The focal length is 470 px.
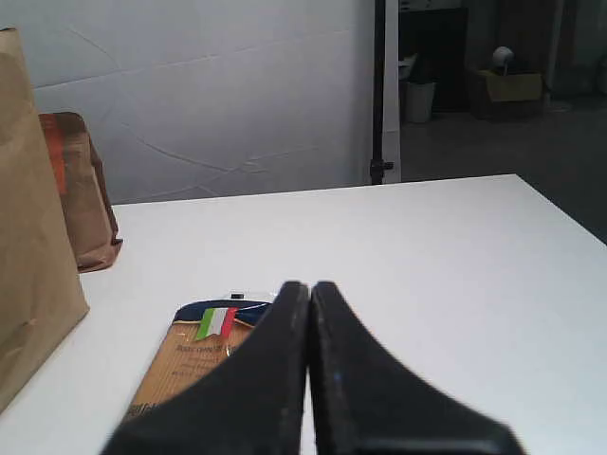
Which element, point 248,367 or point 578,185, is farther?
point 578,185

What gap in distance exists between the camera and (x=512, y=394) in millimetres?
341

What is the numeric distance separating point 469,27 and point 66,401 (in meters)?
3.207

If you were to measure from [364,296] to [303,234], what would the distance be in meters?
0.138

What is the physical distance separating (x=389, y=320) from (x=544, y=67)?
313.4cm

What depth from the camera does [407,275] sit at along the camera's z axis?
0.477 m

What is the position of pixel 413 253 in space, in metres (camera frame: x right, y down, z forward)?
(0.122, 0.049, 0.514)

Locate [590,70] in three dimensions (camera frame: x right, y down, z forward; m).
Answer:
(1.858, -0.891, 3.043)

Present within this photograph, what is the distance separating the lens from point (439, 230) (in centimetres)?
55.6

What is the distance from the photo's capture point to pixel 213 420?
57mm

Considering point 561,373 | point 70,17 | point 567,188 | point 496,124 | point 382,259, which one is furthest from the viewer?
point 496,124

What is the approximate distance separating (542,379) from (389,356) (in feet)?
1.094

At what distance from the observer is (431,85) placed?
9.887 ft

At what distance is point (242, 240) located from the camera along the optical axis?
55.8cm

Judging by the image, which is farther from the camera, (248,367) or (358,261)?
(358,261)

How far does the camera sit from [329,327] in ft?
0.298

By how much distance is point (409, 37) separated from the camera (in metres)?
3.056

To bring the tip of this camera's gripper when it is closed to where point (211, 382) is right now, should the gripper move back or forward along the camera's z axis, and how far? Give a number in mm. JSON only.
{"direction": "back", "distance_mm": 50}

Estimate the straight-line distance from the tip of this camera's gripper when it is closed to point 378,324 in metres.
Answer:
0.309

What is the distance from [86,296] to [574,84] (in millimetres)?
3400

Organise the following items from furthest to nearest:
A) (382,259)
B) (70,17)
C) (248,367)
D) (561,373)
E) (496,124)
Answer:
(496,124) → (70,17) → (382,259) → (561,373) → (248,367)

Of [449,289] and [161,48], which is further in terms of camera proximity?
[161,48]

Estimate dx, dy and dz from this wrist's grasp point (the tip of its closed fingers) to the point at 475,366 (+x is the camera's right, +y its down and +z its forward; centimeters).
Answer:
(13.3, 8.9, 24.6)

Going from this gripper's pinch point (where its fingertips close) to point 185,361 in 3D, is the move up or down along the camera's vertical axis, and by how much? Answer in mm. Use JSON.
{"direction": "down", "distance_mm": 85}

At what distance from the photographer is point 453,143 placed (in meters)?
2.718

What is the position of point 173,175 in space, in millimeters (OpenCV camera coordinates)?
(-254, -65, 922)

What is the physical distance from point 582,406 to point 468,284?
149 mm
